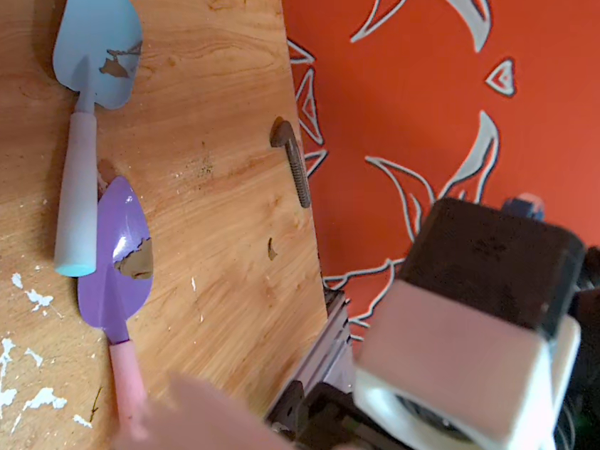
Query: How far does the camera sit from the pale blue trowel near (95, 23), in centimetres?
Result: Approx. 31.1 cm
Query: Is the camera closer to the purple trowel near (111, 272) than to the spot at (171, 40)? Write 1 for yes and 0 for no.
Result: 1
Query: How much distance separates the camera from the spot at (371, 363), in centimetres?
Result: Approx. 10.8 cm
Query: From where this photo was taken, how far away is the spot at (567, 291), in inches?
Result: Approx. 4.3 in
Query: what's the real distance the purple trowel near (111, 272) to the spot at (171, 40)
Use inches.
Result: Approx. 8.1 in
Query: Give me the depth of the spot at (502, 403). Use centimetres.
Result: Approx. 9.8 cm
